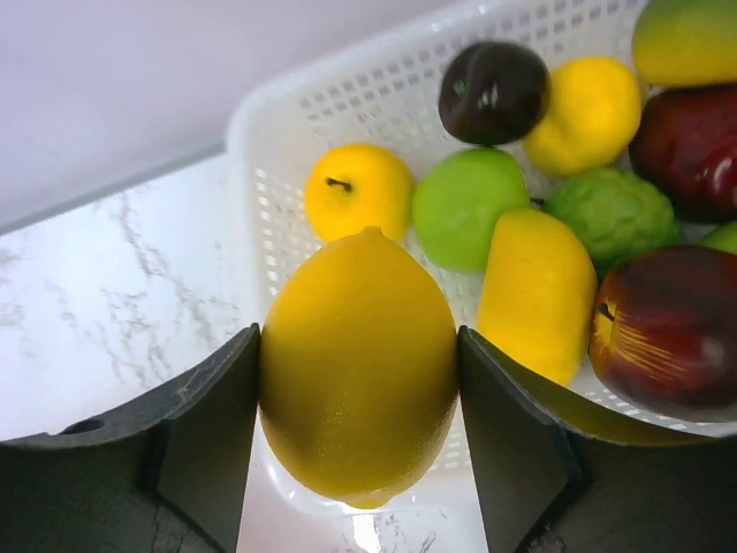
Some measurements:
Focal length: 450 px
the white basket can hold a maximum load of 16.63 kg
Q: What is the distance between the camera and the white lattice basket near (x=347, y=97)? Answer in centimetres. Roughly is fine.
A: Measured from the camera, the white lattice basket near (x=347, y=97) is 30 cm away.
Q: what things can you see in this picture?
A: a black gripper, a white plastic basket, several yellow, green and dark red fruits, a marble-patterned surface and a pale wall.
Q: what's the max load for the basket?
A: the basket's maximum load is 16.63 kg.
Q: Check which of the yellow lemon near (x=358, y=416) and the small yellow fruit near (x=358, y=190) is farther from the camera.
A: Between the yellow lemon near (x=358, y=416) and the small yellow fruit near (x=358, y=190), the greater distance from the camera belongs to the small yellow fruit.
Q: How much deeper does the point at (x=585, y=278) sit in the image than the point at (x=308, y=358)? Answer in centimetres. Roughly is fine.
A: Relative to the point at (x=308, y=358), the point at (x=585, y=278) is further back by 11 cm.
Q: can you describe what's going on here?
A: a dark gripper is holding a yellow, lemon-like fruit above a white basket. the basket has a mix of yellow, green and dark red fruits in it, and it sits on a white marble-patterned surface next to a pale wall.
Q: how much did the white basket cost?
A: can't tell from the photo
